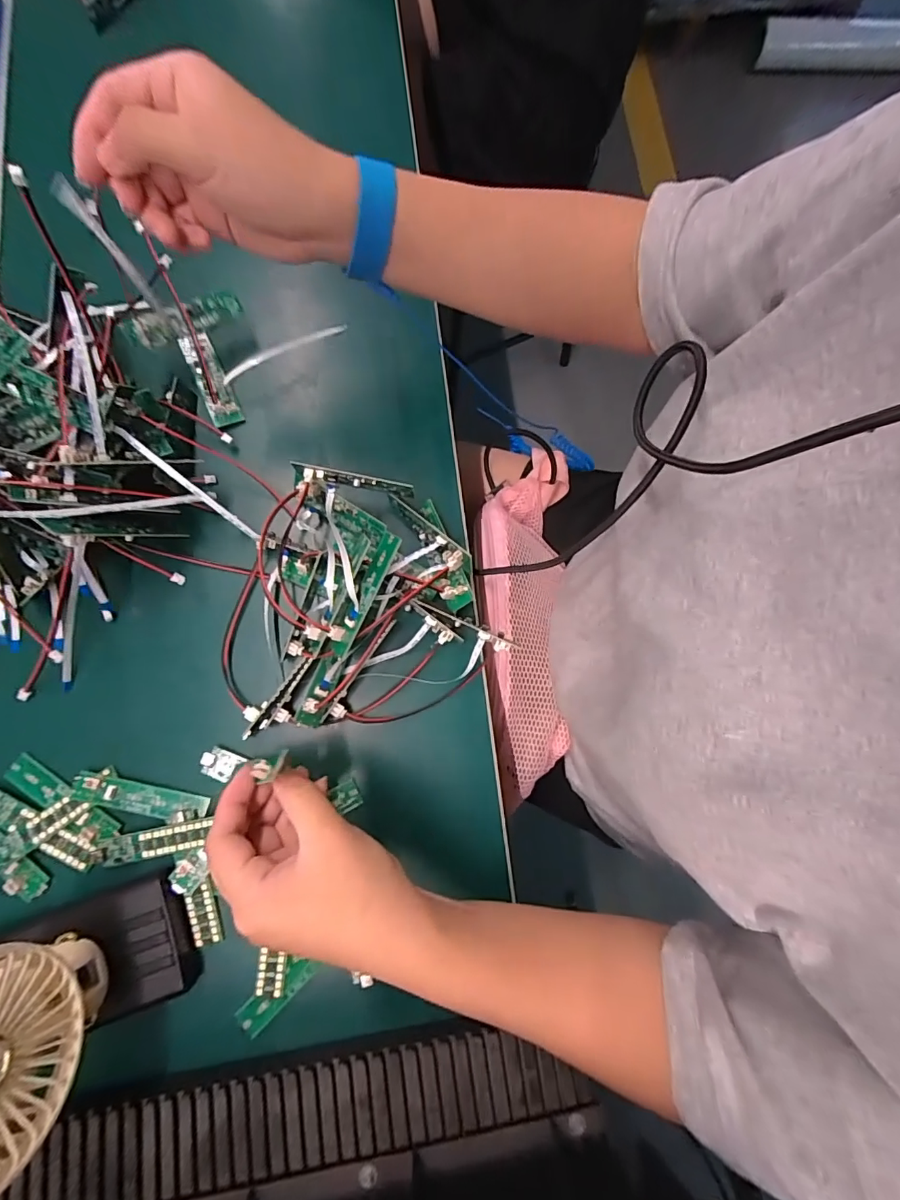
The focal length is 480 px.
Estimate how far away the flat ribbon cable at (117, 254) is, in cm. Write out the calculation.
Endpoints: (53, 178), (165, 317)
Actual size ≈ 9.9 cm
Size in the image = √((165 - 53)² + (317 - 178)²) = 179 px
Depth = focal length · actual size / size in the image = 480 · 9.9 / 179 = 26.5 cm
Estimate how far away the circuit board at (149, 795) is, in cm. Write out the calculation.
Endpoints: (74, 778), (203, 816)
Actual size ≈ 8.7 cm
Size in the image = √((203 - 74)² + (816 - 778)²) = 134 px
Depth = focal length · actual size / size in the image = 480 · 8.7 / 134 = 31.2 cm
